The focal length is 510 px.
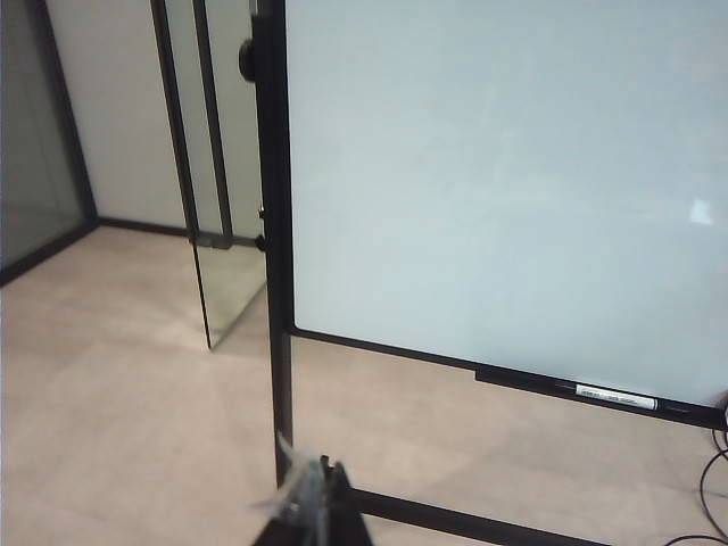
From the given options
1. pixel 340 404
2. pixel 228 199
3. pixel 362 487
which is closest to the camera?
pixel 362 487

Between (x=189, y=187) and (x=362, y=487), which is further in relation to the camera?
(x=189, y=187)

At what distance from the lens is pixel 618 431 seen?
1.59 metres

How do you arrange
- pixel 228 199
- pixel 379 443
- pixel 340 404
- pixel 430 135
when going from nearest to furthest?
pixel 430 135, pixel 379 443, pixel 340 404, pixel 228 199

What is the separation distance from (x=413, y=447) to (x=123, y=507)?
0.77 meters

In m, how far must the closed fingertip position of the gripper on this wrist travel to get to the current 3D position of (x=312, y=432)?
1.51

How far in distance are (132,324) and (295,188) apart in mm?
1522

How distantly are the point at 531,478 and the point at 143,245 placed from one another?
203.4cm

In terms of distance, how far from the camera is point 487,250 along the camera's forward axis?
691 millimetres

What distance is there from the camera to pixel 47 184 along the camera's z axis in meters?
2.33

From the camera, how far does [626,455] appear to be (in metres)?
1.51

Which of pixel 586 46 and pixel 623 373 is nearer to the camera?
pixel 586 46

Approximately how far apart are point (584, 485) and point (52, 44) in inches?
102.95

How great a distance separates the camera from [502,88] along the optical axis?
0.59 m

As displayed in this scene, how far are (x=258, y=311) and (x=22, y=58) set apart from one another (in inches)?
55.09

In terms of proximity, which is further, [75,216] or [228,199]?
[75,216]

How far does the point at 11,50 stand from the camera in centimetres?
203.2

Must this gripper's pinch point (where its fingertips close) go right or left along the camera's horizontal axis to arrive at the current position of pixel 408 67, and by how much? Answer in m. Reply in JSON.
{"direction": "right", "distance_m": 0.050}

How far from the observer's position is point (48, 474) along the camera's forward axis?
1.37 meters

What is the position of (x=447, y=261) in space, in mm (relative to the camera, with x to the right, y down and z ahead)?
(102, -18, 711)

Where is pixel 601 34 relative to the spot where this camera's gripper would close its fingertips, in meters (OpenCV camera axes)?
(0.247, -0.288, 0.447)

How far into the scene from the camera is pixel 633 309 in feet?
2.24

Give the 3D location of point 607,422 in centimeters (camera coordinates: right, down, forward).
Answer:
(73.1, 46.3, 162.1)

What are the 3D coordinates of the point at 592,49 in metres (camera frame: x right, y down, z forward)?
(0.231, -0.239, 0.551)

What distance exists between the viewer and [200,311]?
2.06 m

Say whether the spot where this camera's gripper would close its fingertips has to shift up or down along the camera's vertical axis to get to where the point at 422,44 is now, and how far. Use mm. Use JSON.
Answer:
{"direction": "up", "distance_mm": 298}

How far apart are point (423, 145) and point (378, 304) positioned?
0.818 feet
